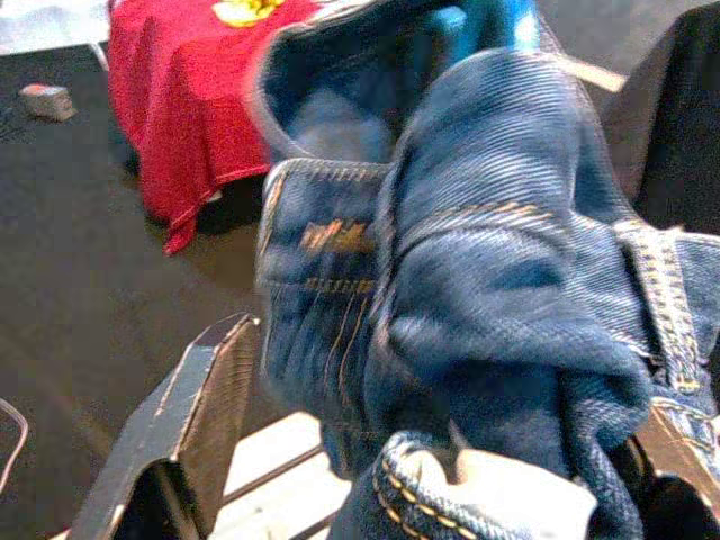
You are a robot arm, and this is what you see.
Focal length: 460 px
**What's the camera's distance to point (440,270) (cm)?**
7.4 cm

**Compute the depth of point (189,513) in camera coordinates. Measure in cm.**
7.2 cm

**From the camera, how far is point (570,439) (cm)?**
6.8 cm

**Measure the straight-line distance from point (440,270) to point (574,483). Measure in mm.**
37 mm

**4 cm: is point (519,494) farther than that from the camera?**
Yes

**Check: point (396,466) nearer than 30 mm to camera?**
No

